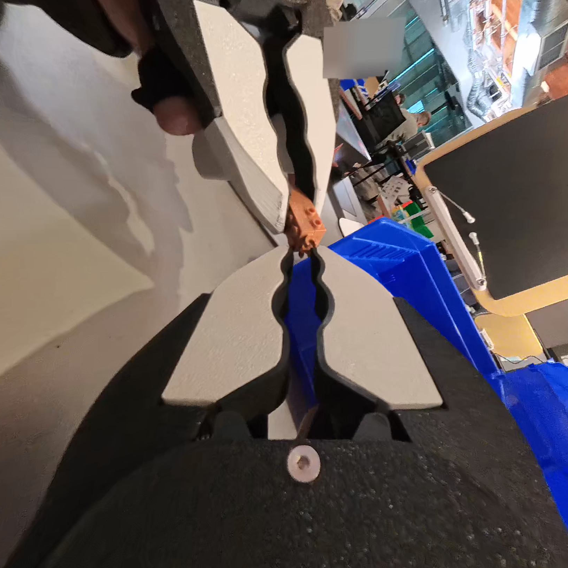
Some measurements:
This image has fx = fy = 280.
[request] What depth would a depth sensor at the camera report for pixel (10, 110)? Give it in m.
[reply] 0.17
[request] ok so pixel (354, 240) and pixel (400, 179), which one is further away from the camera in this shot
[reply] pixel (400, 179)
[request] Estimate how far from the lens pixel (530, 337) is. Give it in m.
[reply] 1.44
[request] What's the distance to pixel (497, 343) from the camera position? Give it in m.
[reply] 1.55
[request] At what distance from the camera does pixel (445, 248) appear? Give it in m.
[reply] 2.90
